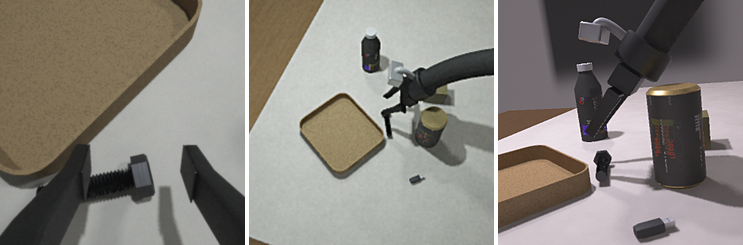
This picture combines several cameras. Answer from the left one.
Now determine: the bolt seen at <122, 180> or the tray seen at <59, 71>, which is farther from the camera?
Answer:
The tray sits farther back.
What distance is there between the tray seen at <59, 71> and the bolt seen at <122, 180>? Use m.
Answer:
The distance is about 0.105 m.
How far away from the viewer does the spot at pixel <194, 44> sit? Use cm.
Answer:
I'd estimate 20.6 cm.
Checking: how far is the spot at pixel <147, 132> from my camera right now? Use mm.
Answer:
189 mm, roughly.
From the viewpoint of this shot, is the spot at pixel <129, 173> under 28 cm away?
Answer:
Yes.
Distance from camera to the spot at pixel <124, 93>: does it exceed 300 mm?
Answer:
No.
